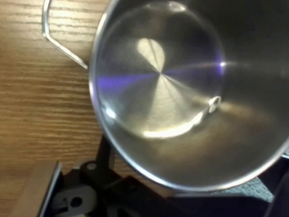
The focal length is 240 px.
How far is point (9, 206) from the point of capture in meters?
0.17

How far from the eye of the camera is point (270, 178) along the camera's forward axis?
134mm

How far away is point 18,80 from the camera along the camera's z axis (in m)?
0.17

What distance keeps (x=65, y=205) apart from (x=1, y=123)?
0.10 meters

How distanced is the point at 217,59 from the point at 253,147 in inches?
2.61

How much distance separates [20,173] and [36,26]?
0.10 meters

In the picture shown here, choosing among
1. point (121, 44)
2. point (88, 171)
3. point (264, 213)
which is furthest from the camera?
point (121, 44)

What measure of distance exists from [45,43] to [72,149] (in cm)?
7.7

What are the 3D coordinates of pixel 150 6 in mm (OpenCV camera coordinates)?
(4, -66, 159)

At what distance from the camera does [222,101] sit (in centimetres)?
16.4

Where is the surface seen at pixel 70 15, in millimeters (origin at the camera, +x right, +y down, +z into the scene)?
(-51, -63, 165)

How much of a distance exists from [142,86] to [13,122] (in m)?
0.10

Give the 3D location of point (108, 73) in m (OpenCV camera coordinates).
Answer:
(-0.024, -0.023, 0.161)

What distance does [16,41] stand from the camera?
0.542 ft

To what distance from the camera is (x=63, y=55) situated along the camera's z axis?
168mm

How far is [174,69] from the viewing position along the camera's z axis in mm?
166

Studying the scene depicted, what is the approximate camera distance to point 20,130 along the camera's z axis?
170 mm

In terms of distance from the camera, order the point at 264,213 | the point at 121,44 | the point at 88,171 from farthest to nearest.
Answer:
the point at 121,44 > the point at 88,171 > the point at 264,213

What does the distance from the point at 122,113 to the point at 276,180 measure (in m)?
0.10

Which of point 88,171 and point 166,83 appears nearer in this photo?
point 88,171

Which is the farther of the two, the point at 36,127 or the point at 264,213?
the point at 36,127

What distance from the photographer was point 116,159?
0.17m
